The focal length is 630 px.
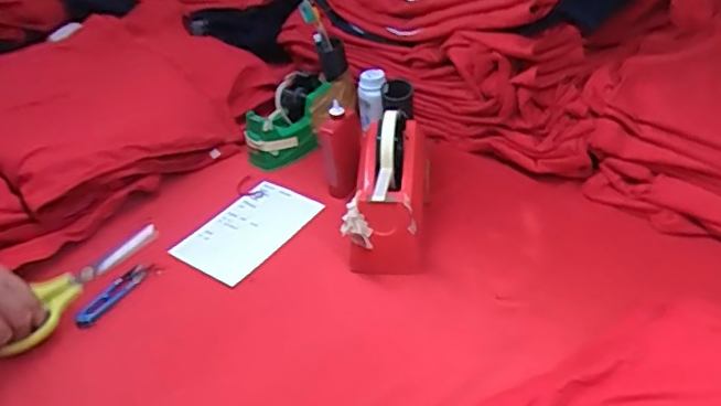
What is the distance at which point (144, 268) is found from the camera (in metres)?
0.70

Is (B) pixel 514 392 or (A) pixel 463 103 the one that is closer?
(B) pixel 514 392

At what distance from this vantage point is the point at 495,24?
752 millimetres

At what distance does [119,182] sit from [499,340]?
1.615 feet

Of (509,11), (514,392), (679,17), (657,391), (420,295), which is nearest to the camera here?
(657,391)

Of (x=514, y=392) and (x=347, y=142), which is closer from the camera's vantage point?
(x=514, y=392)

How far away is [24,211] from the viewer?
735 millimetres

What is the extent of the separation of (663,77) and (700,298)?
273mm

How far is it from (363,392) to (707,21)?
2.105 feet

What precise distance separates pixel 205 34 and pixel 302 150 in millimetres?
358

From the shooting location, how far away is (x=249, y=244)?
29.29 inches

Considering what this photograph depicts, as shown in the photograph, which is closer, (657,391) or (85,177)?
(657,391)

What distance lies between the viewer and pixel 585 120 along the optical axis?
0.72 metres

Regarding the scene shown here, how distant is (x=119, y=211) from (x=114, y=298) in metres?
0.14

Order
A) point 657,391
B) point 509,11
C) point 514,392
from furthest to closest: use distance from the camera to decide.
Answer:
point 509,11 > point 514,392 > point 657,391

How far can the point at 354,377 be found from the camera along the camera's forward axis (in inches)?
22.21

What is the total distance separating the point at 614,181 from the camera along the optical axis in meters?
0.73

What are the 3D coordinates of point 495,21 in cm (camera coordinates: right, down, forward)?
(16.1, -21.7, 75.1)

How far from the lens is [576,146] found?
0.73 metres

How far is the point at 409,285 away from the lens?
0.66 m

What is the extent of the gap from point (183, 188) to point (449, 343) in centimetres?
42.5

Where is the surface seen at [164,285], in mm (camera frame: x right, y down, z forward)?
(-217, 91, 696)

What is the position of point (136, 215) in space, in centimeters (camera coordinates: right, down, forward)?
(-28.0, 1.6, 78.5)
